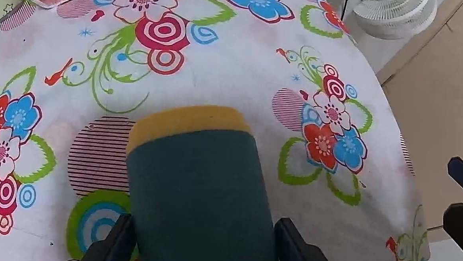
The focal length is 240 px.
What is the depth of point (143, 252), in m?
0.099
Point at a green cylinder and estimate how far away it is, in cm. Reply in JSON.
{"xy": [204, 226], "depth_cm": 9.1}
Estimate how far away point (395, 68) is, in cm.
88.3
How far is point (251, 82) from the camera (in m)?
0.187
